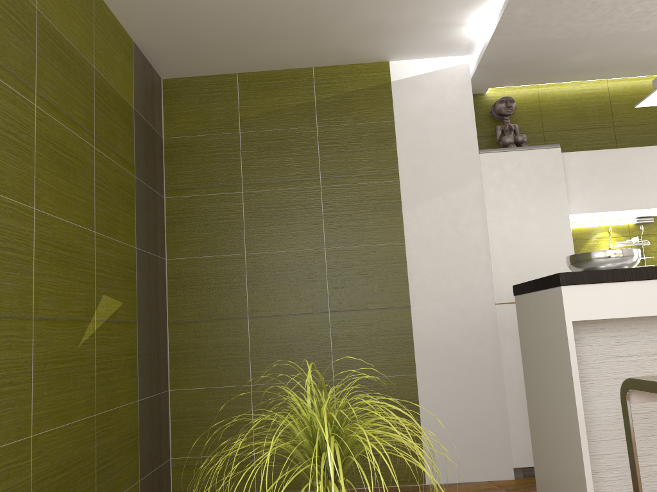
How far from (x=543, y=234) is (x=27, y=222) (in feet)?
9.66

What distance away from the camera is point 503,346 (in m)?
3.57

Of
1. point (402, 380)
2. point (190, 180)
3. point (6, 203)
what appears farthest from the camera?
point (190, 180)

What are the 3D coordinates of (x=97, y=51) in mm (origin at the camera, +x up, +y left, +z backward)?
(977, 1161, -2856)

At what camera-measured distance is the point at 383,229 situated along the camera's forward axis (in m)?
3.70

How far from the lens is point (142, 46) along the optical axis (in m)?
3.47

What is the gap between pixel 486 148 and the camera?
424 centimetres

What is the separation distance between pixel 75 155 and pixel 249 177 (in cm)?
139

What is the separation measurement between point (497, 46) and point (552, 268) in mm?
1450

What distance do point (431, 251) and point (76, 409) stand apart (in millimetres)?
2247

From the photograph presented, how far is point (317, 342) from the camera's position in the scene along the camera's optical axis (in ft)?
11.8

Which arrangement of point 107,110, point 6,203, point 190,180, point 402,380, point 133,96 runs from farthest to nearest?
1. point 190,180
2. point 402,380
3. point 133,96
4. point 107,110
5. point 6,203

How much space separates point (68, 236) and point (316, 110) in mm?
1958

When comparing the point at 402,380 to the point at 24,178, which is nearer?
the point at 24,178

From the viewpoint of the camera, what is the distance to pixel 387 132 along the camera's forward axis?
3.80 meters

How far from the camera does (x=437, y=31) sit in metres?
3.52

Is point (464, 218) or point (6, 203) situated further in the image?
point (464, 218)

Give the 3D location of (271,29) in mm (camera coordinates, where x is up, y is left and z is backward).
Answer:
(1284, 341, -3375)

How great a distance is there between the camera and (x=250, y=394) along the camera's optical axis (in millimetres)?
3578

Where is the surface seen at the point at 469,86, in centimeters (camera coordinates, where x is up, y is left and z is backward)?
(107, -95, -383)

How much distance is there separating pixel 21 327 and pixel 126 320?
962 millimetres

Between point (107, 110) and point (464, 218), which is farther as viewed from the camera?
point (464, 218)

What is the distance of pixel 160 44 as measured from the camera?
3.46 meters
